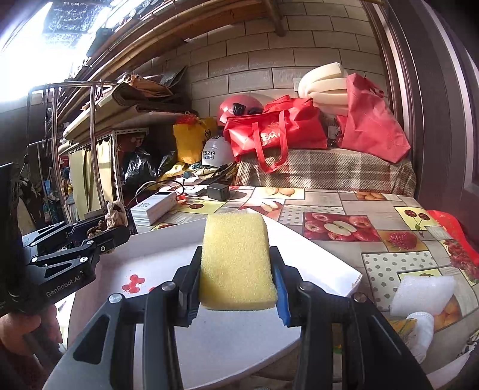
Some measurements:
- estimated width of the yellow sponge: 4 centimeters
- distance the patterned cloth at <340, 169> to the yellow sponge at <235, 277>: 62 centimeters
